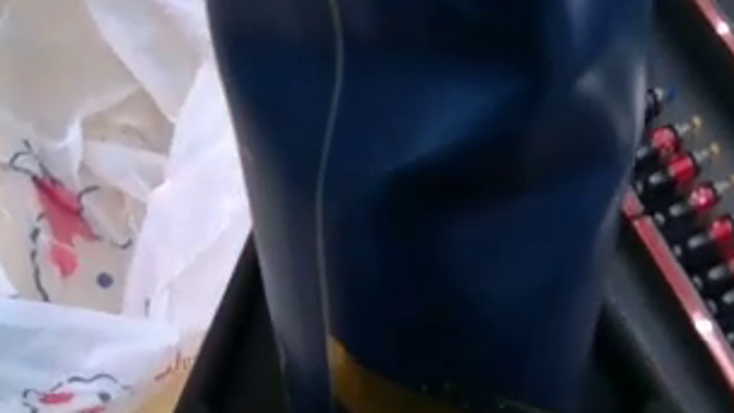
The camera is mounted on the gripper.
Question: If I drew a straight line from point (479, 351) to the dark blue strip at (445, 95), how long would it be, in cm? Just the number.
Answer: 2

Question: Is point (486, 402) nearer the camera than point (686, 42) is? Answer yes or no.
Answer: Yes.

Question: Which is the far one, point (148, 59) or point (346, 392)?
Answer: point (148, 59)

Question: how far point (686, 42) from point (148, 59)
(in cm) Just the number.
Answer: 162

Question: Judge whether point (479, 351) lies more than 10 centimeters away from the camera. Answer yes or no.
Answer: No.

Question: Could you estimate how far the dark blue strip at (445, 95) is from the camera, in cm? Just the number.
Answer: 5

Question: Ranking point (172, 303) and point (344, 365) by distance from the camera, which comes out farther?
Answer: point (172, 303)

Question: Using depth, how far is point (486, 402) from point (346, 392), in cm? Just the number.
Answer: 1

